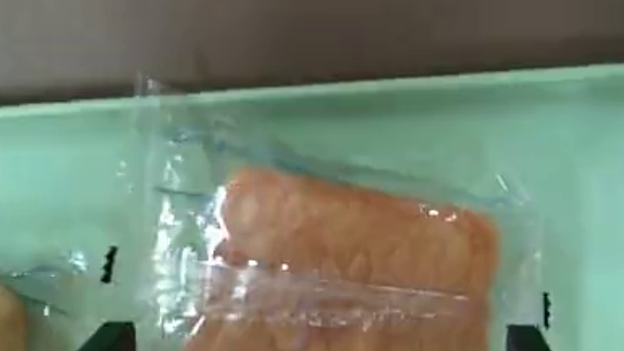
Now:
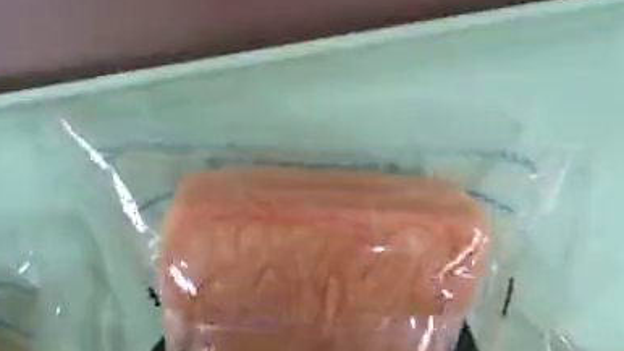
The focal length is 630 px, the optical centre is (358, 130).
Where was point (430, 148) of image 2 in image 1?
[439, 182]
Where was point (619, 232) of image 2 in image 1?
[593, 269]
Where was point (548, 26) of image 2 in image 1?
[549, 90]
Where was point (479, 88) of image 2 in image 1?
[486, 135]
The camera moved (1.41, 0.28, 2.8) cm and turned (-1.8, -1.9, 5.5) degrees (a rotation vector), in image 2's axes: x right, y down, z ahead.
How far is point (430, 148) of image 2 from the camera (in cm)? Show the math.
Same point in image 1: (439, 182)
Lens distortion: small
With the camera's turn undone = (439, 182) rotated by (1.8, 1.9, -5.5) degrees = (464, 153)
Shift in x = 464 − 430 = 34 px
Pixels from centre = 464 − 358 = 106 px
Depth = (focal length × move right − pixels from centre × move ahead) / shift = (630 × 1.41 − 106 × 2.8) / 34 = (888.3 − 296.8) / 34 = 591.5 / 34 = 17.4 cm
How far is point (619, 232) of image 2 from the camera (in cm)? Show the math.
Same point in image 1: (593, 269)
Lens distortion: small
With the camera's turn undone = (593, 269) rotated by (1.8, 1.9, -5.5) degrees = (627, 226)
Shift in x = 627 − 619 = 8 px, too small to triangulate
Estimated depth ≈ 18.5 cm
